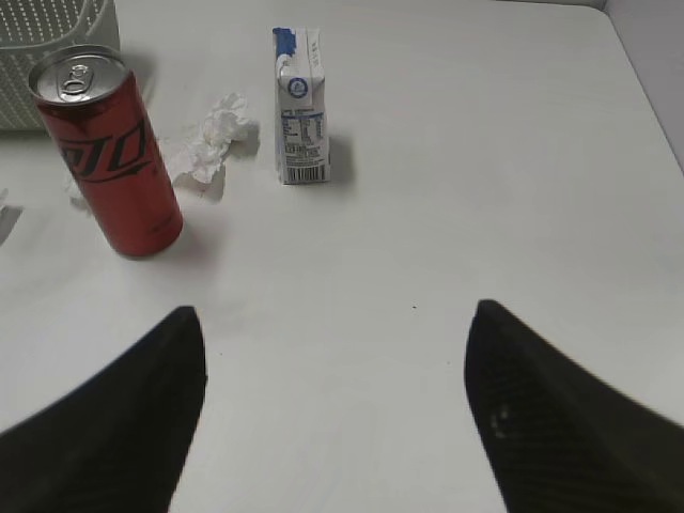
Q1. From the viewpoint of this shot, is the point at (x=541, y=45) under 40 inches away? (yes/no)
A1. Yes

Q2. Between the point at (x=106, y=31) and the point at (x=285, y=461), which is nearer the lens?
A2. The point at (x=285, y=461)

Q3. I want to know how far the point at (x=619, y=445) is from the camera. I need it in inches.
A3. Around 2.7 inches

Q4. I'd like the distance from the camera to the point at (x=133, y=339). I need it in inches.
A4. Around 13.4 inches

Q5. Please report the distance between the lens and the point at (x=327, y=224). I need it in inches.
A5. Around 15.9 inches

